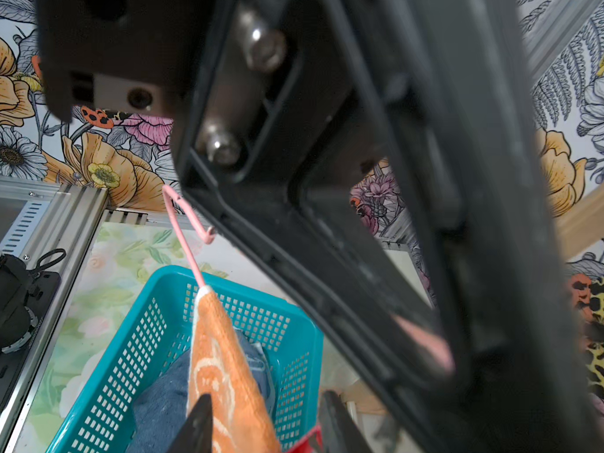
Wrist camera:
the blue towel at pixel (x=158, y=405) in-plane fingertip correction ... 14 centimeters to the left, 27 centimeters down.
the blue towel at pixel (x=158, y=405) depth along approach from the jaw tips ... 19 centimeters.
